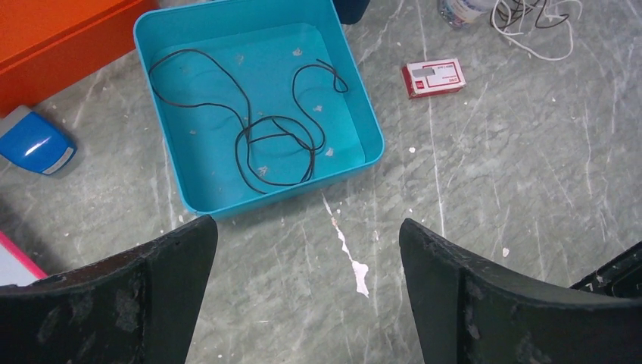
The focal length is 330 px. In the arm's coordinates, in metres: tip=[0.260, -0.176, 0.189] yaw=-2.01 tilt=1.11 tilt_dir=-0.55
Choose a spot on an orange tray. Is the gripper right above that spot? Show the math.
Orange tray: at (65, 36)
Spot straight below the gripper: (274, 239)
Error right in the image ≈ -0.180 m
Error up in the image ≈ 0.155 m
Image right, in the arm's axes = (cos(yaw), sin(yaw)) = (cos(-2.01), sin(-2.01)) = (-0.425, -0.905)
Image up, in the arm's axes = (-sin(yaw), cos(yaw)) = (0.905, -0.425)
Move = error right · image right + error up · image up = -0.180 · (-0.425, -0.905) + 0.155 · (0.905, -0.425) = (0.217, 0.097) m
New position = tip + move = (0.260, -0.176) + (0.217, 0.097) = (0.477, -0.079) m
Length of the move = √(0.217² + 0.097²) = 0.238 m
Lined up (within 0.02 m)? 0.238 ≥ 0.02, so no
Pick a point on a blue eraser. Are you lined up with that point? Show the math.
Blue eraser: at (36, 147)
Spot straight below the gripper: (274, 239)
Error right in the image ≈ -0.204 m
Error up in the image ≈ 0.070 m
Image right, in the arm's axes = (cos(yaw), sin(yaw)) = (cos(-2.01), sin(-2.01)) = (-0.425, -0.905)
Image up, in the arm's axes = (-sin(yaw), cos(yaw)) = (0.905, -0.425)
Move = error right · image right + error up · image up = -0.204 · (-0.425, -0.905) + 0.070 · (0.905, -0.425) = (0.150, 0.155) m
New position = tip + move = (0.260, -0.176) + (0.150, 0.155) = (0.410, -0.021) m
Length of the move = √(0.150² + 0.155²) = 0.216 m
Lined up (within 0.02 m)? 0.216 ≥ 0.02, so no
